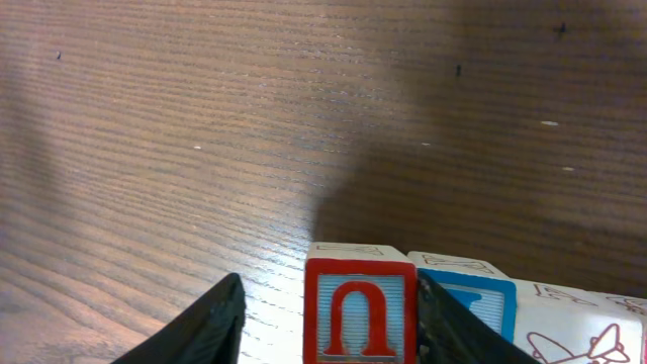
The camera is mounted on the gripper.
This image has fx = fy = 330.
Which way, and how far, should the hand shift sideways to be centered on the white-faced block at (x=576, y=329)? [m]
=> right 0.069 m
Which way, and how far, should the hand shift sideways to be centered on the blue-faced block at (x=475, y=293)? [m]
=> right 0.045 m
